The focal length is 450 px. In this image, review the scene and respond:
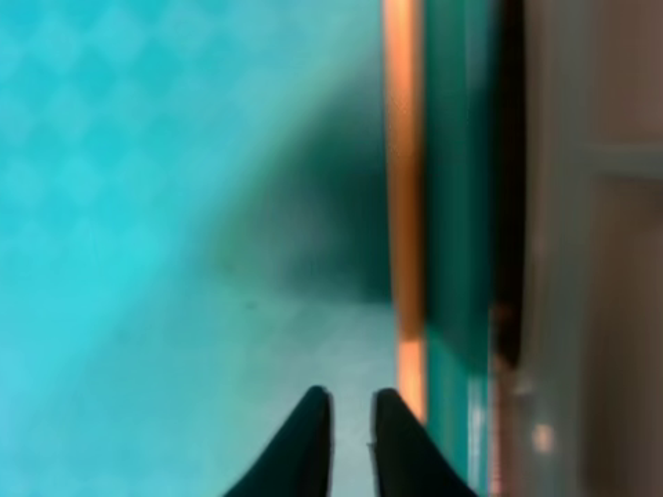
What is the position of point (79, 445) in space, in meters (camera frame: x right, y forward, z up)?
(-0.080, 0.146, -0.063)

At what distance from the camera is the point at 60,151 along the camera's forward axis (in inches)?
4.99

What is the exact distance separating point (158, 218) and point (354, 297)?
58mm

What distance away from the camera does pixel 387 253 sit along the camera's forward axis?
0.381 ft

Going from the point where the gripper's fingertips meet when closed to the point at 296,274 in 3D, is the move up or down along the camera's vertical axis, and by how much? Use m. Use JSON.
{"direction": "up", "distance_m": 0.028}

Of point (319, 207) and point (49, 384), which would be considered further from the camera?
point (49, 384)

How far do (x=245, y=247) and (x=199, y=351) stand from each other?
0.114 ft

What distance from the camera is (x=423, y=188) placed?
113mm

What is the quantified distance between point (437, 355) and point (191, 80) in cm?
9.6

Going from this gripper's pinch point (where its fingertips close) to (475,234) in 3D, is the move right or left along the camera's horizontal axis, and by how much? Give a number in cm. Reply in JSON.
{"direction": "right", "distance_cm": 3.1}

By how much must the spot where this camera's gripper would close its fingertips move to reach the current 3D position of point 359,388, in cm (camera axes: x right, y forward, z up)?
(0.4, 3.0, -0.5)

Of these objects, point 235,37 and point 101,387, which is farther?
point 101,387

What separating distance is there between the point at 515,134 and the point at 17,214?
139mm

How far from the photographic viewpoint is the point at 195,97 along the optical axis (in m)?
0.117

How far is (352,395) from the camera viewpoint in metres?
0.126

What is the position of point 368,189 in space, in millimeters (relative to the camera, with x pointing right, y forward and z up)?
(9, 114, 15)

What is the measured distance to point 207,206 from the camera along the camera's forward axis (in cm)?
12.3

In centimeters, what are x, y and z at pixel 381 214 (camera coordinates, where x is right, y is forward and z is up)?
(1.3, 11.5, 0.9)

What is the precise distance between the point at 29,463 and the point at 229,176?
11.9cm

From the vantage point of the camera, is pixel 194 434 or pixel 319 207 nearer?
pixel 319 207

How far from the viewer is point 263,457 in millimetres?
64

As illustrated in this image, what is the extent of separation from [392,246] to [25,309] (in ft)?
0.369

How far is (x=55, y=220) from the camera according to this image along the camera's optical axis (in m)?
0.131

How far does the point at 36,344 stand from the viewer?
0.462 feet

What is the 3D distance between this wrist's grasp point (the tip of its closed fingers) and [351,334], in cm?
3.0
